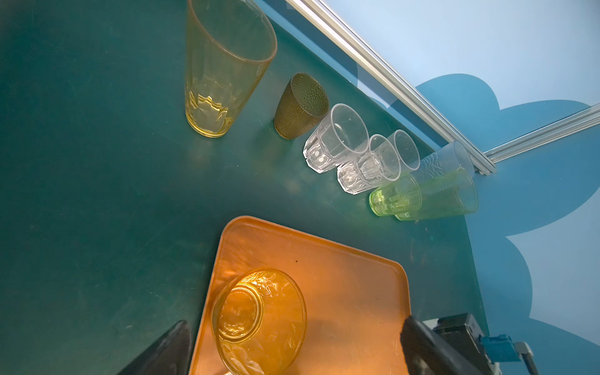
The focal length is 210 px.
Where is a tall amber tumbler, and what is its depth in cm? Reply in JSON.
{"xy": [222, 55], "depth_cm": 17.7}
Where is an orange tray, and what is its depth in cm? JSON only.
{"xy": [353, 284], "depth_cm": 35.5}
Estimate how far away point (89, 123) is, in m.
0.225
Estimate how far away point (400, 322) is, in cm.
39.2
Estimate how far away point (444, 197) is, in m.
0.389
